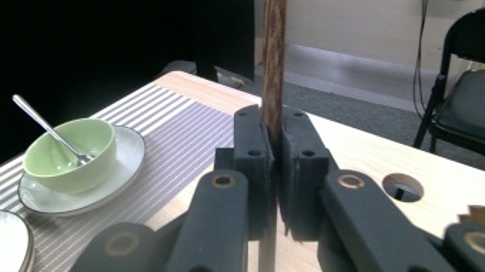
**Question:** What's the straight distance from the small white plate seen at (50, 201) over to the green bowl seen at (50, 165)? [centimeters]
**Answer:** about 5 centimeters

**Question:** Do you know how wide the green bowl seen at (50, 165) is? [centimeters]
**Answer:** about 12 centimeters

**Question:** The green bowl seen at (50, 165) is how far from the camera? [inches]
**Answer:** about 18 inches

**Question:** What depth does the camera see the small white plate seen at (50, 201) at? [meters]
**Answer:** about 0.43 meters

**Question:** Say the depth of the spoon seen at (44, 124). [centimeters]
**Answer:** about 47 centimeters

